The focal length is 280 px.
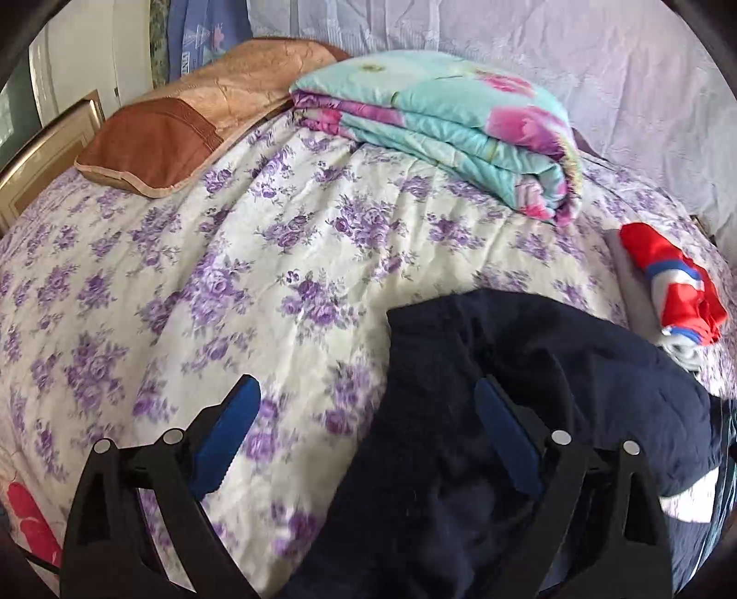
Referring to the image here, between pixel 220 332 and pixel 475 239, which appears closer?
pixel 220 332

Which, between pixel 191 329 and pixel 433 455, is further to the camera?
pixel 191 329

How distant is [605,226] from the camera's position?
1.176 ft

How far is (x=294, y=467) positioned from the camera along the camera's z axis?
0.146 metres

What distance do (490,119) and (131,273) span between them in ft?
1.383

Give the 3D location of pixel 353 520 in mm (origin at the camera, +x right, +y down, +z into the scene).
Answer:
(-8, 123, 125)

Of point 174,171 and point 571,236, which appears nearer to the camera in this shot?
point 174,171

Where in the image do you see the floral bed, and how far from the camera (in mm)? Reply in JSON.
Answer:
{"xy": [277, 240], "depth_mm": 236}

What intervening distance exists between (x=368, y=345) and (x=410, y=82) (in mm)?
348

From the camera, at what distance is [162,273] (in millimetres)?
204

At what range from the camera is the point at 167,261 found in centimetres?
21.0

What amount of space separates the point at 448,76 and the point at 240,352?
467 mm

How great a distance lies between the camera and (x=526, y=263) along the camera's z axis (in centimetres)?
25.7

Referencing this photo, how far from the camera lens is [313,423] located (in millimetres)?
164

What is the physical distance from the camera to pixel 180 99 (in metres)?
0.248

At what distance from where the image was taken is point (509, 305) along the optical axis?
0.203 m

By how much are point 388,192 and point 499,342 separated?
188 mm

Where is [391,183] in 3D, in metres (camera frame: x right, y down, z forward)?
(0.027, -0.132, 0.293)
